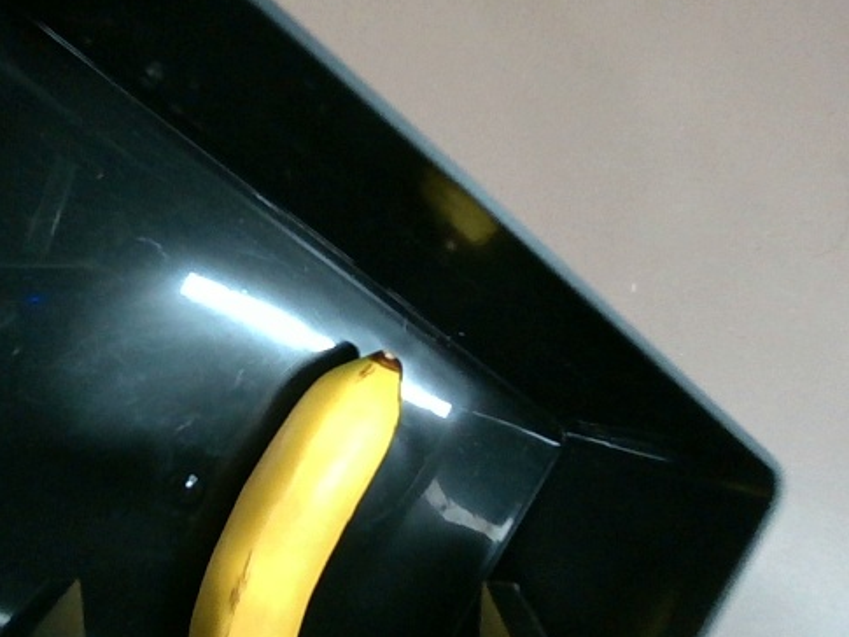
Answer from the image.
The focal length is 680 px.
Looking at this photo, what's the depth of the banana located at (286,557)? Roughly is fine. Answer in a sentence.
The depth of the banana located at (286,557) is 23 centimetres.

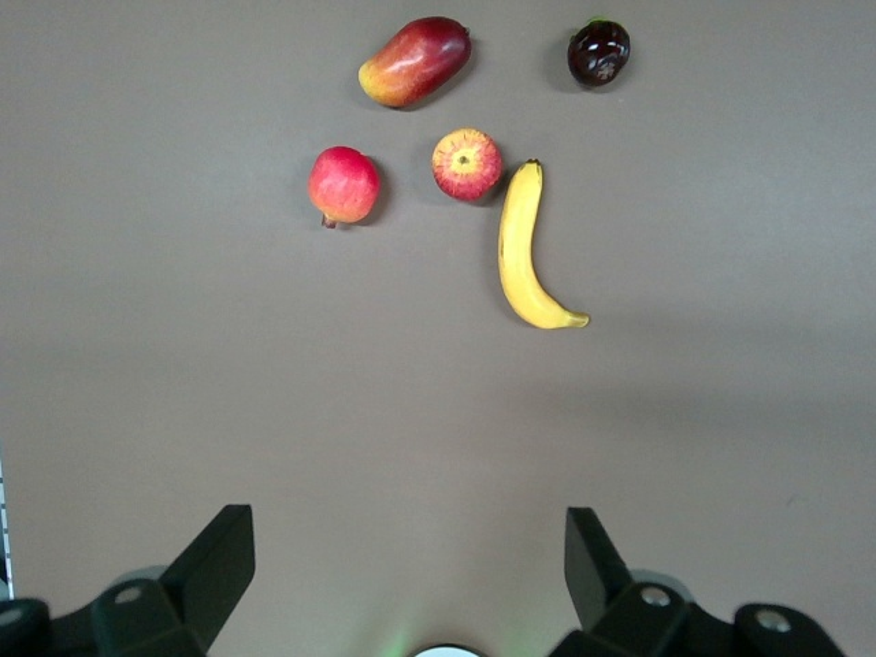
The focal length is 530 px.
Looking at this photo, what's the depth of the banana? Roughly is fine. Answer in a sentence.
The depth of the banana is 57 centimetres.

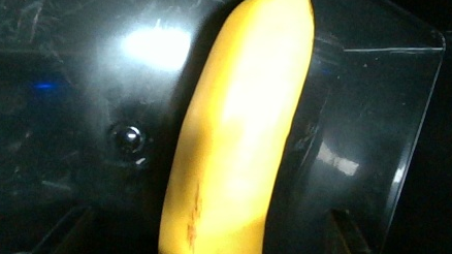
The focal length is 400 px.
Looking at this photo, what's the depth of the curved yellow banana? Roughly is fine. Answer in a sentence.
The depth of the curved yellow banana is 14 centimetres.

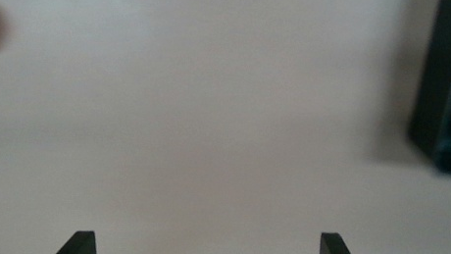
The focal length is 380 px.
Looking at this photo, what's the depth of the box located at (440,76)? Roughly is fine. Answer in a sentence.
The depth of the box located at (440,76) is 49 centimetres.

